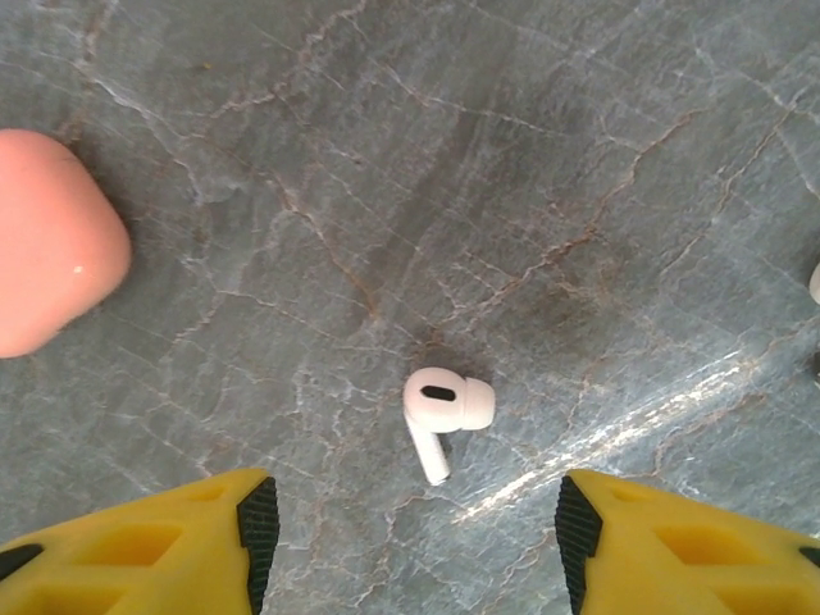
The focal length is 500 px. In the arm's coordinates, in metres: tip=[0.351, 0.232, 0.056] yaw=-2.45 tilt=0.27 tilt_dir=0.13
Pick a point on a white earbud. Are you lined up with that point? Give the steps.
White earbud: at (442, 408)
Going straight down, the gripper lands at: (441, 423)
Gap right in the picture: about 0.000 m
Gap up in the picture: about 0.004 m
Picture right, in the arm's axes = (cos(yaw), sin(yaw)) = (cos(-2.45), sin(-2.45)) = (-0.770, -0.638)
Picture up, in the arm's axes = (-sin(yaw), cos(yaw)) = (0.638, -0.770)
Move = gap right * picture right + gap up * picture up = 0.000 * (-0.770, -0.638) + 0.004 * (0.638, -0.770) = (0.003, -0.003) m
New position = tip + move = (0.351, 0.232) + (0.003, -0.003) = (0.354, 0.229) m
Distance to move = sqrt(0.003^2 + (-0.003)^2) = 0.004 m
Lined up (within 0.02 m)? 0.004 < 0.02, so yes
